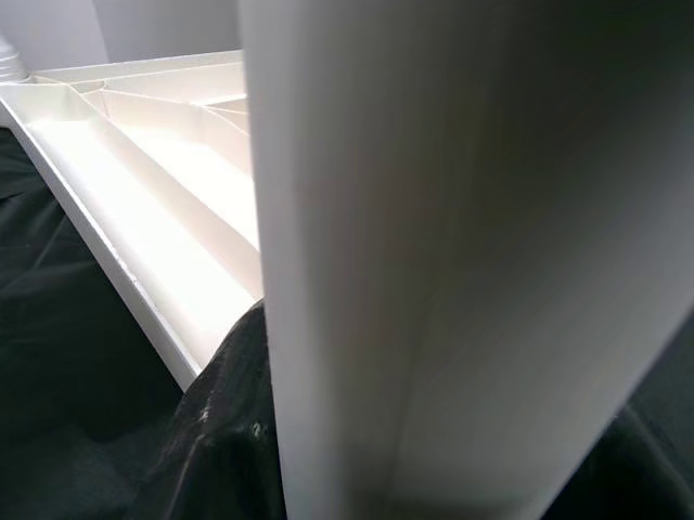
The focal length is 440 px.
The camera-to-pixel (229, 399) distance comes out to 6.0 cm.
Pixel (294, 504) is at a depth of 6.3 cm.
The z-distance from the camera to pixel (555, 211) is 4.6 cm.
